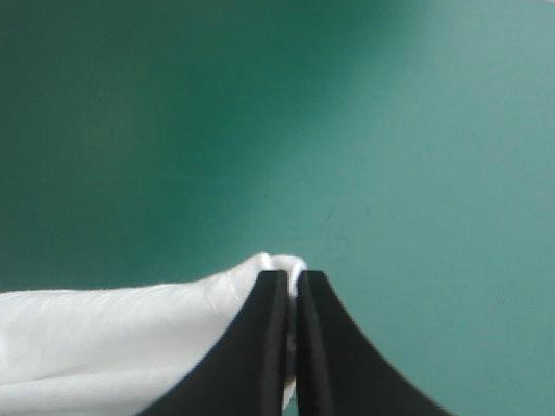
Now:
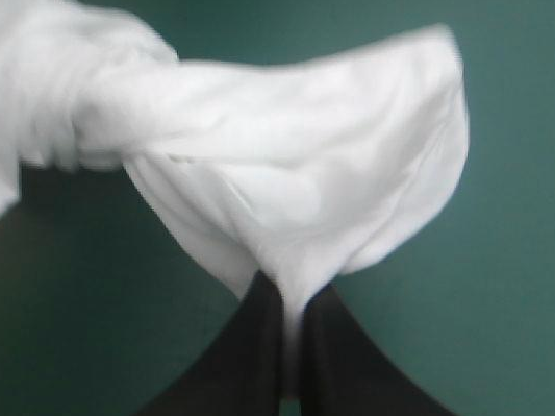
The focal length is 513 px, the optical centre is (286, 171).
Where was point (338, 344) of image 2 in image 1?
on the gripper
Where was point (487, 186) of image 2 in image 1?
[394, 271]
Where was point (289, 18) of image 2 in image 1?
[278, 174]
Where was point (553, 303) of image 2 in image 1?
[437, 344]
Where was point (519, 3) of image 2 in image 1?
[405, 171]
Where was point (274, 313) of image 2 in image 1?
on the gripper
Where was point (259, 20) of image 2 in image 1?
[261, 175]
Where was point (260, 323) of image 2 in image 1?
on the gripper
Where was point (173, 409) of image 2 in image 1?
on the gripper
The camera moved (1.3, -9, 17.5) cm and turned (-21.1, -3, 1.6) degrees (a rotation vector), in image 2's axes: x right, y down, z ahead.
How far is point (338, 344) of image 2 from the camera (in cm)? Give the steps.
Match in image 1: it moves with the camera, so can't triangulate
Depth by eye: about 8.6 cm
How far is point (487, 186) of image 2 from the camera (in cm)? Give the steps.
Match in image 1: (394, 271)
Lens distortion: small
Without the rotation = (394, 271) rotated by (21.1, 3, -1.6) degrees = (423, 76)
Parallax in y = 76 - 186 = -110 px
Pixels from centre = 76 - 171 = -95 px
Depth = (focal length * move down - pixels from centre * move ahead) / parallax = (513 * (-9) - (-95) * 17.5) / (-110) = (-4617 - (-1662.5)) / (-110) = -2954.5 / (-110) = 26.9 cm
